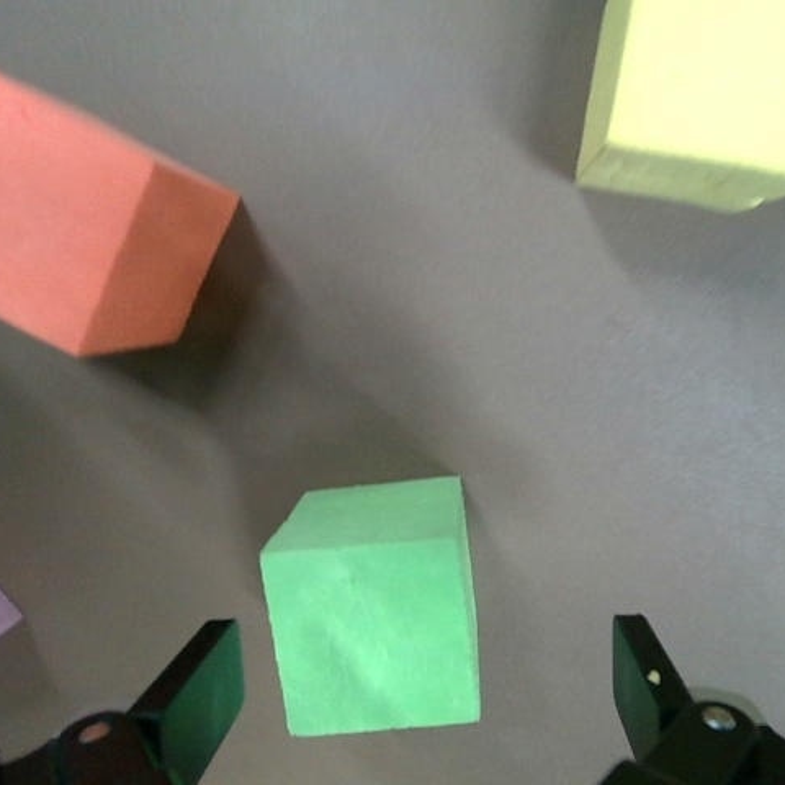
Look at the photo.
Q: How far must the end effector travel sideways and vertically to aim directly at the green block at <372, 630> (cm)? Round it. Count left and up as positive.
A: 2, -1
Q: Guess how far the green block at <372, 630> is from the lens. Give it in cm. Round it.
A: 19
